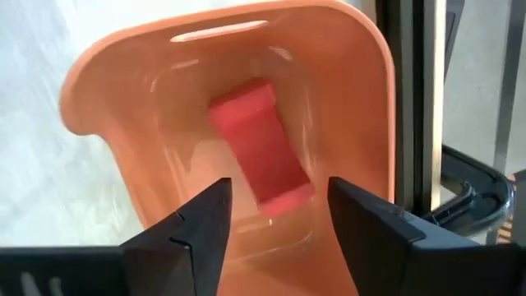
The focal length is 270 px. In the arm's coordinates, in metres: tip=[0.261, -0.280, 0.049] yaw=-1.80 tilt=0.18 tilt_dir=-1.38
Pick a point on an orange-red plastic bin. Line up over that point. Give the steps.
Orange-red plastic bin: at (361, 107)
Going straight down, the gripper lands at: (268, 158)
Offset right in the image ~ 0.037 m
Offset up in the image ~ 0.031 m
Image right, in the arm's axes = (cos(yaw), sin(yaw)) = (cos(-1.80), sin(-1.80)) = (-0.227, -0.974)
Image up, in the arm's axes = (-sin(yaw), cos(yaw)) = (0.974, -0.227)
Move = offset right * image right + offset up * image up = 0.037 * (-0.227, -0.974) + 0.031 * (0.974, -0.227) = (0.022, -0.043) m
New position = tip + move = (0.261, -0.280) + (0.022, -0.043) = (0.283, -0.323) m
Length of the move = sqrt(0.022**2 + (-0.043)**2) = 0.048 m
Lined up already (within 0.02 m)? 0.048 >= 0.02, so no
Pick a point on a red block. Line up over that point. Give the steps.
Red block: at (262, 148)
Going straight down, the gripper lands at: (268, 158)
Offset right in the image ~ -0.003 m
Offset up in the image ~ 0.005 m
Image right, in the arm's axes = (cos(yaw), sin(yaw)) = (cos(-1.80), sin(-1.80)) = (-0.227, -0.974)
Image up, in the arm's axes = (-sin(yaw), cos(yaw)) = (0.974, -0.227)
Move = offset right * image right + offset up * image up = -0.003 * (-0.227, -0.974) + 0.005 * (0.974, -0.227) = (0.006, 0.002) m
New position = tip + move = (0.261, -0.280) + (0.006, 0.002) = (0.267, -0.278) m
Length of the move = sqrt(0.006**2 + 0.002**2) = 0.006 m
Lined up already (within 0.02 m)? 0.006 < 0.02, so yes
